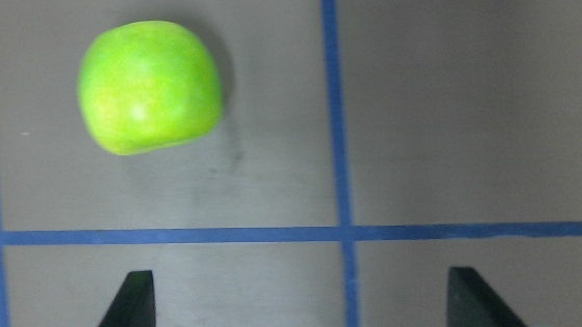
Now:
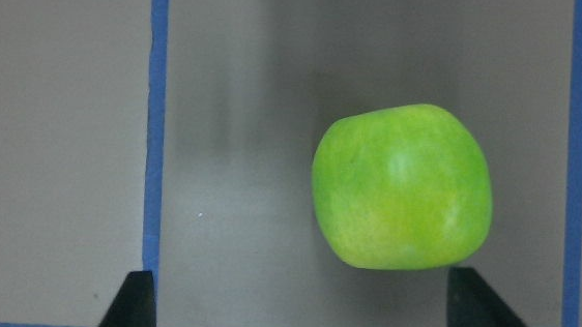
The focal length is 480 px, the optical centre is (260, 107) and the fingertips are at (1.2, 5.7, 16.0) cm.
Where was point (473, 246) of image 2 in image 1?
[188, 125]
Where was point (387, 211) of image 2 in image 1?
[104, 97]
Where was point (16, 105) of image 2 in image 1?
out of view
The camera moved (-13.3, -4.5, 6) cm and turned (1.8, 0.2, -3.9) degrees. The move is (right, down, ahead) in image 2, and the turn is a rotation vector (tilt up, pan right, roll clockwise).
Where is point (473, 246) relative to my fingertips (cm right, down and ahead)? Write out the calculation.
Match in image 1: (188, 125)
Lens distortion: small
With the camera's turn undone = (188, 125) rotated by (-1.8, -0.2, 3.9) degrees = (185, 135)
Disparity in x = 185 - 473 = -288 px
Pixels from centre = 185 - 260 = -75 px
Depth = (focal length × move right - pixels from centre × move ahead) / disparity = (480 × (-13.3) - (-75) × 6) / (-288) = (-6384 - (-450)) / (-288) = -5934 / (-288) = 20.6 cm
Right of the camera = (x - centre x) × depth / focal length = (473 - 260) × 20.6 / 480 = 9.1 cm
Down from the camera = (y - centre y) × depth / focal length = (246 - 107) × 20.6 / 480 = 6.0 cm
From the fingertips = (right, down, depth) - fingertips = (9.1, 6.0, 20.6) - (1.2, 5.7, 16.0) = (7.9, 0.3, 4.6) cm
Would the fingertips close on that exact spot? no
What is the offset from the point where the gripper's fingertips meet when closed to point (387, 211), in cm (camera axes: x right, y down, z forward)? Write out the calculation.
Match in image 1: (104, 97)
Lens distortion: small
With the camera's turn undone = (104, 97) rotated by (-1.8, -0.2, 3.9) degrees = (103, 101)
Disparity in x = 103 - 387 = -284 px
Pixels from centre = 103 - 260 = -157 px
Depth = (focal length × move right - pixels from centre × move ahead) / disparity = (480 × (-13.3) - (-157) × 6) / (-284) = (-6384 - (-942)) / (-284) = -5442 / (-284) = 19.2 cm
Right of the camera = (x - centre x) × depth / focal length = (387 - 260) × 19.2 / 480 = 5.1 cm
Down from the camera = (y - centre y) × depth / focal length = (211 - 107) × 19.2 / 480 = 4.2 cm
From the fingertips = (right, down, depth) - fingertips = (5.1, 4.2, 19.2) - (1.2, 5.7, 16.0) = (3.9, -1.5, 3.2) cm
Would the fingertips close on that exact spot? no
